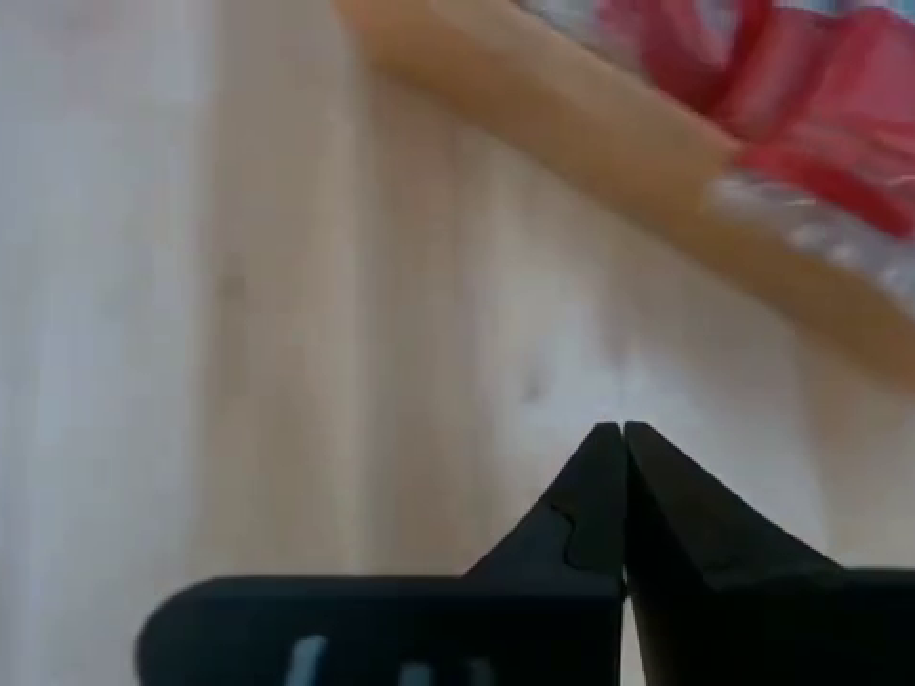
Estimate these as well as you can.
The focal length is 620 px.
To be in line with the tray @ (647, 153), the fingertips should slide 1.6 centimeters right.
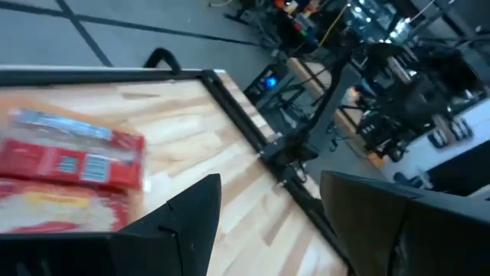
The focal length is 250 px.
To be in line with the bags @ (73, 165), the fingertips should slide 24.8 centimeters left.
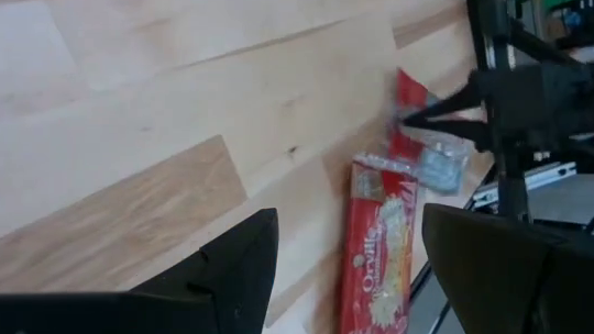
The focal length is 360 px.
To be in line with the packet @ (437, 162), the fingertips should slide 12.2 centimeters right.
